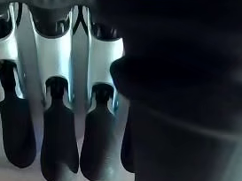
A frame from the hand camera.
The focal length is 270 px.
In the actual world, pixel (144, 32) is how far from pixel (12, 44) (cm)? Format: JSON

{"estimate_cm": 9.8}

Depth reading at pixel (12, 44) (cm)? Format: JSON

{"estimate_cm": 13.7}

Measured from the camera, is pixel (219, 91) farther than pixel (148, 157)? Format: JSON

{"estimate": false}

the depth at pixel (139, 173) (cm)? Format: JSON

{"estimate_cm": 7.6}

